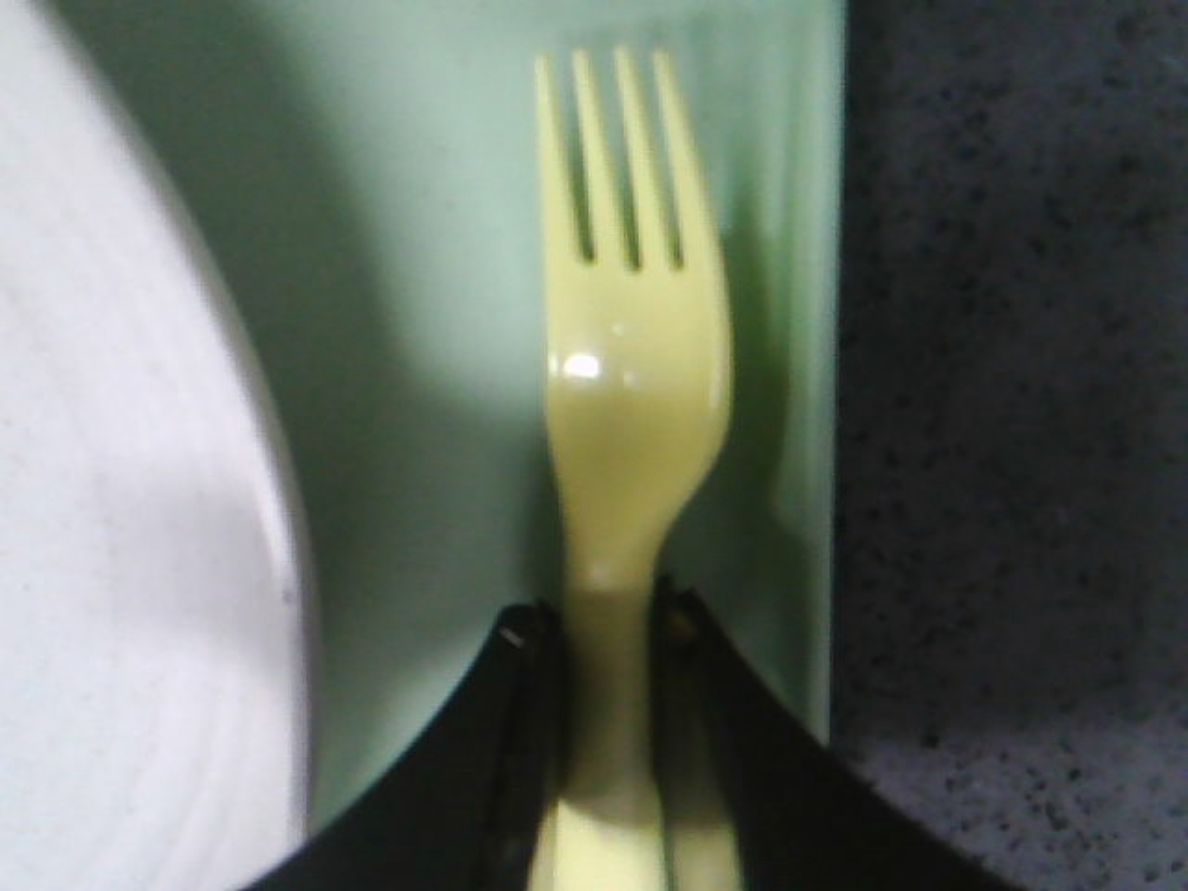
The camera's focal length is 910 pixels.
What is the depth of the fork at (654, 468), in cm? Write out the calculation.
True size ~ 1.8 cm
Edge pixels: (554, 468), (710, 469)
Size in the image = sqrt((710 - 554)**2 + (469 - 468)**2) = 156 px
Depth = focal length * true size / size in the image = 910 * 1.8 / 156 = 10.5 cm
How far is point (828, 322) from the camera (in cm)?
11.3
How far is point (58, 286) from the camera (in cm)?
11.4
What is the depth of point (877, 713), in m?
0.129
